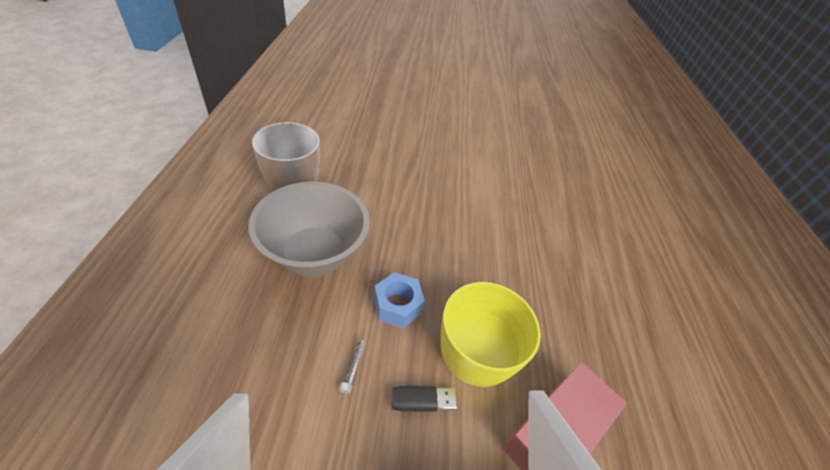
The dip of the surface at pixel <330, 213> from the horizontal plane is 64°.
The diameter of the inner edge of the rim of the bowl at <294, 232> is 77 mm.
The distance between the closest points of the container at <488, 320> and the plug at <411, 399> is 9 mm.
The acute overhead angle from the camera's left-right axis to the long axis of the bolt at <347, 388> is 77°.
